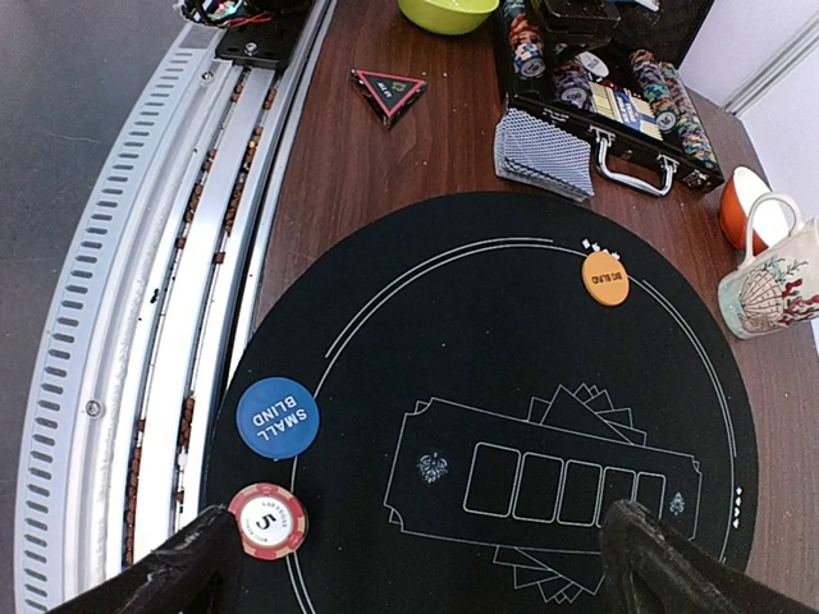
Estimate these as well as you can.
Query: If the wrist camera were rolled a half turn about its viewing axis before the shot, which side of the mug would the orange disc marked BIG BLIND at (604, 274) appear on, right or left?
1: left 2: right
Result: 2: right
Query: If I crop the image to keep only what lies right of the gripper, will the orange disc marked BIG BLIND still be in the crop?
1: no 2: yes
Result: 2: yes
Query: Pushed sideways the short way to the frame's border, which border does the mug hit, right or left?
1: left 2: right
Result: 2: right
